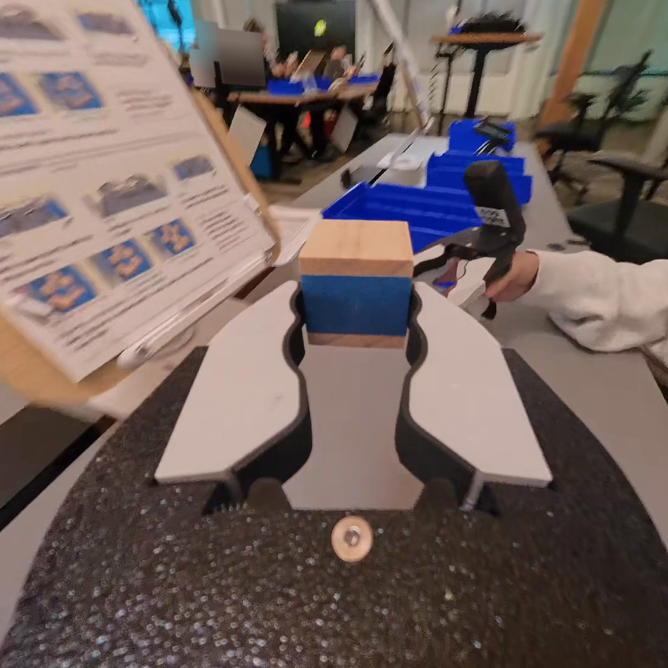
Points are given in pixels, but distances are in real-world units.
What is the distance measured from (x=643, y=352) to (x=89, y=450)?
0.672 m

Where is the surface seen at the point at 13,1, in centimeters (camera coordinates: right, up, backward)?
(-26.6, 28.0, -27.7)

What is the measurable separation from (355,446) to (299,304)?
0.851ft

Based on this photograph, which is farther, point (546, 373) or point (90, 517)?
point (546, 373)

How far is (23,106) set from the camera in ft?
0.902

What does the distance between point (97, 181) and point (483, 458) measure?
38.6 cm

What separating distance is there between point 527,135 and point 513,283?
5459 mm

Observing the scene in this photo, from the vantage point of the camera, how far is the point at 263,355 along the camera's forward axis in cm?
9.1

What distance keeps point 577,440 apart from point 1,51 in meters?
0.449

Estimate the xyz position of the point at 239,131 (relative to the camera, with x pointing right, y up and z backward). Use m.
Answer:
(-0.893, 1.985, -3.143)

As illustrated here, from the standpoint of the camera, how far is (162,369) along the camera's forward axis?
0.433m

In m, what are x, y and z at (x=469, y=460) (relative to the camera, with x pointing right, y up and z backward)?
(0.027, -0.024, -0.063)

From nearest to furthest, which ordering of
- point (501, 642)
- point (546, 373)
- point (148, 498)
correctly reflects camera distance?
1. point (501, 642)
2. point (148, 498)
3. point (546, 373)

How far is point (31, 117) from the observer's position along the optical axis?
278mm

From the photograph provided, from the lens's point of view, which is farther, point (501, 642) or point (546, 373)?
point (546, 373)

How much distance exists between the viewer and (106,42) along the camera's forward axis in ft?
1.078

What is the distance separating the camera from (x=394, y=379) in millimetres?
407

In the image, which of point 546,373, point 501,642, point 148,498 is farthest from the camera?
point 546,373

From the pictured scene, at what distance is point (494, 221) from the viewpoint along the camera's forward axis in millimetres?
380

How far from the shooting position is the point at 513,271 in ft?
1.237

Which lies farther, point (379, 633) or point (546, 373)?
point (546, 373)

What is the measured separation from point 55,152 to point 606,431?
0.588 m

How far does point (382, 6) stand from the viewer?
981 mm
